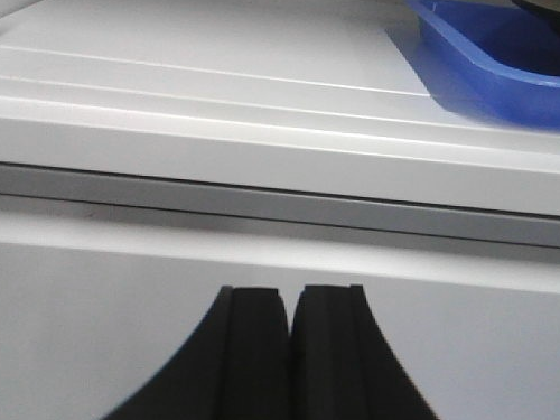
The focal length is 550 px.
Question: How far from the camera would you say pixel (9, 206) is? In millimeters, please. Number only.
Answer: 289

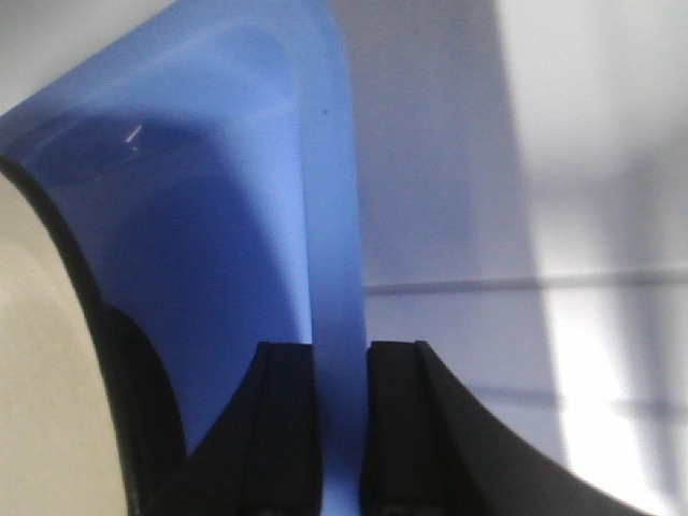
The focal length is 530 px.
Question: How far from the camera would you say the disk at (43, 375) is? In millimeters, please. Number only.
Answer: 201

